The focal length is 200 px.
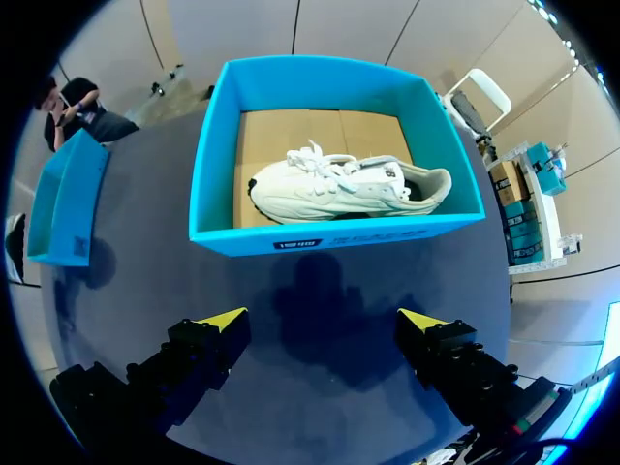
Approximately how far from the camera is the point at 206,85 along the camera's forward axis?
3.572 feet

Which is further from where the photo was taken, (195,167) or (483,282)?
(483,282)

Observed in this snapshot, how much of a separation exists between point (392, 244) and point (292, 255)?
0.174 m

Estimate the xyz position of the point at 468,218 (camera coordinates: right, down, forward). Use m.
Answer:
(0.193, -0.026, 0.222)

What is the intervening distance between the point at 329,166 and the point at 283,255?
5.95 inches

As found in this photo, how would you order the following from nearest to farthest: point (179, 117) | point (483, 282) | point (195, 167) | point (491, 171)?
point (195, 167), point (179, 117), point (483, 282), point (491, 171)

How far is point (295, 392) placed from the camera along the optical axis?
27.0 centimetres

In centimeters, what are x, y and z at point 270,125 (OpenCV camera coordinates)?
(-10.3, -22.0, 34.6)

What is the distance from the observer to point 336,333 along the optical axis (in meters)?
0.301

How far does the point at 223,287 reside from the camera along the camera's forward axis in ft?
0.939

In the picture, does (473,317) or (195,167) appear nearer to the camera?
(195,167)

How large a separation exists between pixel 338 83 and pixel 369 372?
530 millimetres

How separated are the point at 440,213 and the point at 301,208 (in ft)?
0.813

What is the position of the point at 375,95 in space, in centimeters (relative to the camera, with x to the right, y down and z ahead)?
(10.7, -29.5, 33.7)

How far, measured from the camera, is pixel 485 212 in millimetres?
413

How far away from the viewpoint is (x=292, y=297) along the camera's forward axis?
30.2cm

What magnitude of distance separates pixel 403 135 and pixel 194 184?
0.427m

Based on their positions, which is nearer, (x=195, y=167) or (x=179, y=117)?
(x=195, y=167)

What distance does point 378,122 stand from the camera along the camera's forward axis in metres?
0.391

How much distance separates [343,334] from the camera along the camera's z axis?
0.993 ft

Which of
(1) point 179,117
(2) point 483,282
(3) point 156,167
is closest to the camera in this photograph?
(3) point 156,167

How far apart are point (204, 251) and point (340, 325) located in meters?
0.250

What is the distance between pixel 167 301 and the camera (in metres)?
0.262
